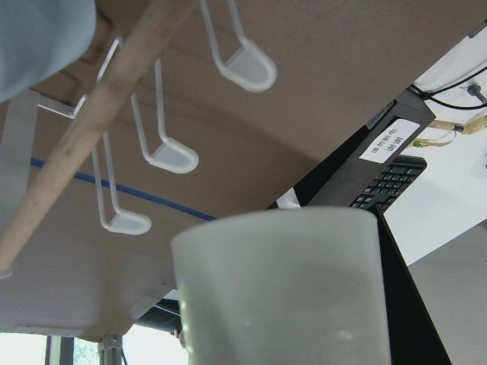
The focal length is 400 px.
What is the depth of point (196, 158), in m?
0.222
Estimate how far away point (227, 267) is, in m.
0.091
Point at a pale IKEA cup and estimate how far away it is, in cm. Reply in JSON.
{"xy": [282, 291], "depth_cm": 8.8}
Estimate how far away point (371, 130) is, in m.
0.538
